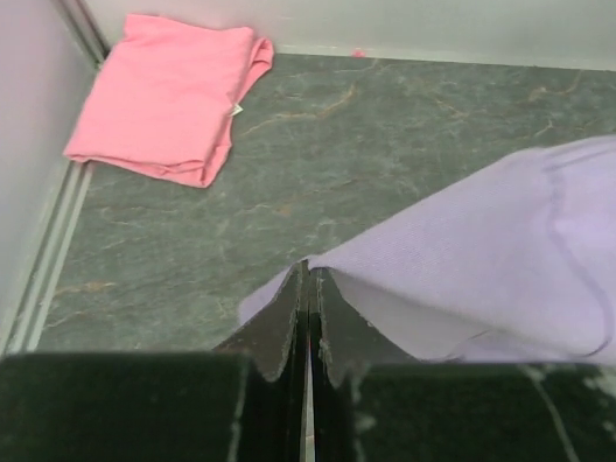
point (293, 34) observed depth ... 66.9cm
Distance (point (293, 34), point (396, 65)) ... 16.0cm
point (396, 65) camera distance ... 67.0cm
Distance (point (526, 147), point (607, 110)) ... 14.3cm
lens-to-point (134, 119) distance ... 61.1cm
